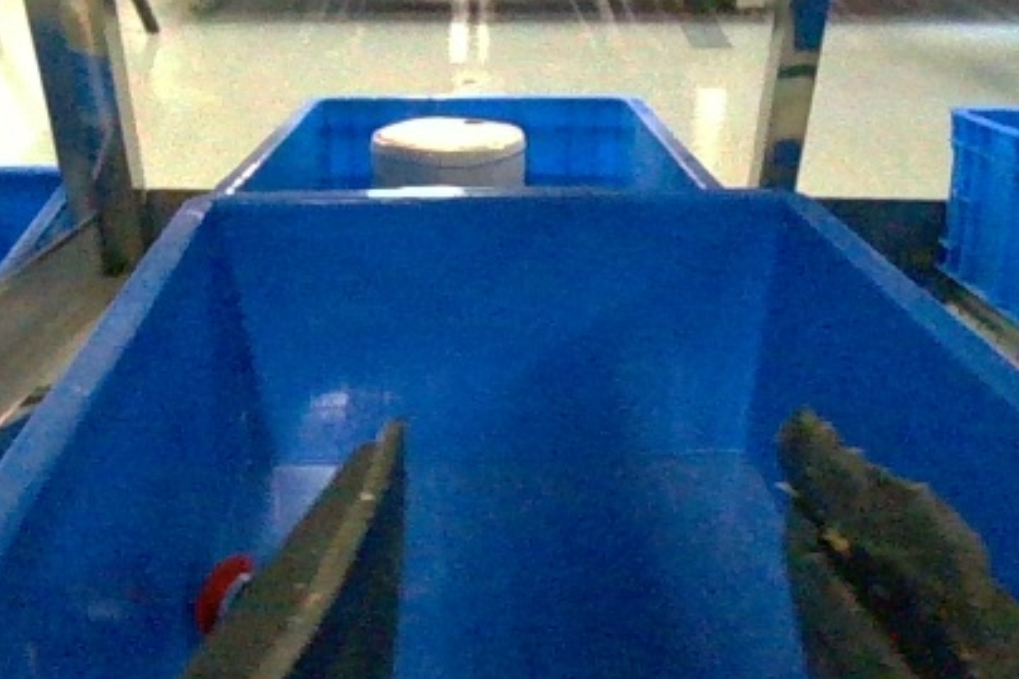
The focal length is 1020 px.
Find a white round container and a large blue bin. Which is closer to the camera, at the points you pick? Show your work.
White round container: at (432, 152), depth ≈ 90.3 cm
Large blue bin: at (538, 501), depth ≈ 59.9 cm
Comparison: 59.9 < 90.3
Closer: large blue bin
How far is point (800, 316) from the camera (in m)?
0.561
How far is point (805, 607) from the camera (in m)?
0.092
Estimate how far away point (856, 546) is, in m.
0.081
